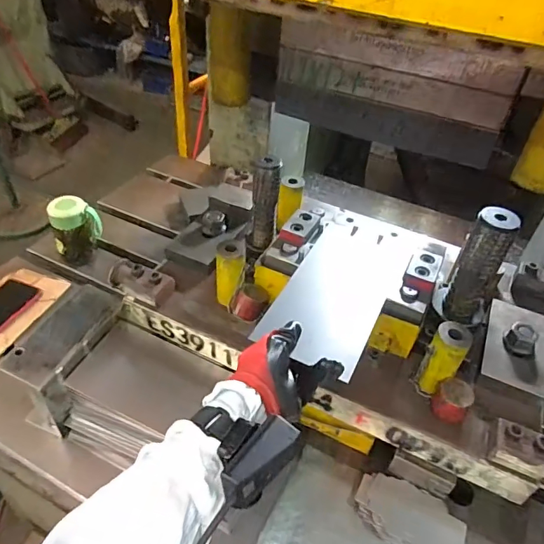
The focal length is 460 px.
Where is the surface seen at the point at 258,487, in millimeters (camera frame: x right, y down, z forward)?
(-10, 158, 336)

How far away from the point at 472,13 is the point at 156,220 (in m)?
0.92

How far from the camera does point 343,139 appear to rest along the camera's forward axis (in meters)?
2.00

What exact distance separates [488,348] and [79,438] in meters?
0.58

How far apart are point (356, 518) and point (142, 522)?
0.37 m

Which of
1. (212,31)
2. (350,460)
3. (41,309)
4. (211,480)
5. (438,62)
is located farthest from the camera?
(41,309)

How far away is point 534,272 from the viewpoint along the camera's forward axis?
28.36 inches

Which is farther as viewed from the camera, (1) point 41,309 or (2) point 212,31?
(1) point 41,309

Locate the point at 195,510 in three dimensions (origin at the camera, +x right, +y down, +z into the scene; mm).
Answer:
(-55, 172, 329)

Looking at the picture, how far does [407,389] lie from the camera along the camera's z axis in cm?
58.4

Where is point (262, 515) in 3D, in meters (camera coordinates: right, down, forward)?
(-0.012, 0.310, 0.581)

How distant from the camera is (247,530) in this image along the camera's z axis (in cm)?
57.1

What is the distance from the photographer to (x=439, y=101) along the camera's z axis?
1.343 feet

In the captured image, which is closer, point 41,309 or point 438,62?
point 438,62

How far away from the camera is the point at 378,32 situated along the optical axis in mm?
344

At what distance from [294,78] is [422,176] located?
202.1cm

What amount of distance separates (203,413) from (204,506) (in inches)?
3.28

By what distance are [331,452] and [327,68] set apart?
0.49 metres

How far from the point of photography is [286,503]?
592 mm

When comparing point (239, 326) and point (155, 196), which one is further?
point (155, 196)

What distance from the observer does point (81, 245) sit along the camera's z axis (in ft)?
2.89

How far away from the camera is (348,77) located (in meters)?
0.44

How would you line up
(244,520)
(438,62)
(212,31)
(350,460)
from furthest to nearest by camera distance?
(350,460)
(244,520)
(212,31)
(438,62)
